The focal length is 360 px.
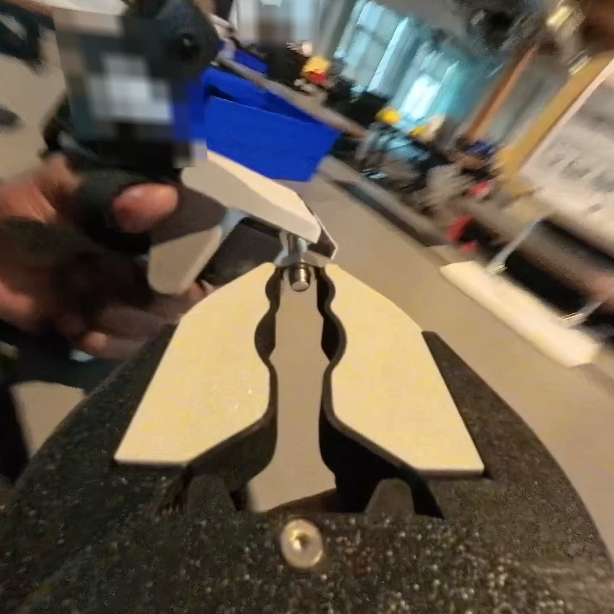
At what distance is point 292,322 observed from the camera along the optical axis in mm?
315

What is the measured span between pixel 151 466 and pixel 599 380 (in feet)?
1.970

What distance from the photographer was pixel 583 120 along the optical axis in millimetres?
547

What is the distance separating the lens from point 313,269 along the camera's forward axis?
5.32 inches

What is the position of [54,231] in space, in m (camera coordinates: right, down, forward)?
(-0.099, -0.030, 0.137)

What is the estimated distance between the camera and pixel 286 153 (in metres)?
0.571

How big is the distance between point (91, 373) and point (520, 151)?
0.685 m

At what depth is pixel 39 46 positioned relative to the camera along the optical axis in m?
1.371

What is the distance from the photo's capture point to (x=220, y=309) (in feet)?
0.320

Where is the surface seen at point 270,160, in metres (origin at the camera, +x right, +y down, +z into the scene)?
(-0.059, -0.236, 0.562)

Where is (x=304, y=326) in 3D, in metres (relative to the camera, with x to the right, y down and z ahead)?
(-0.003, 0.016, 0.318)

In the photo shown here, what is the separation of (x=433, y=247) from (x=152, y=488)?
68.6cm

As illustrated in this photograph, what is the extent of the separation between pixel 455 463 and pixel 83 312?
0.580 ft

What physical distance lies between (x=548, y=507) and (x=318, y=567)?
3.8cm

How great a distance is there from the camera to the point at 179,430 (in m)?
0.067

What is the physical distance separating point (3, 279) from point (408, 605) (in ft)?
0.695

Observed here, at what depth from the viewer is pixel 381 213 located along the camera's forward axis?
0.715 metres

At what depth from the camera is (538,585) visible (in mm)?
48
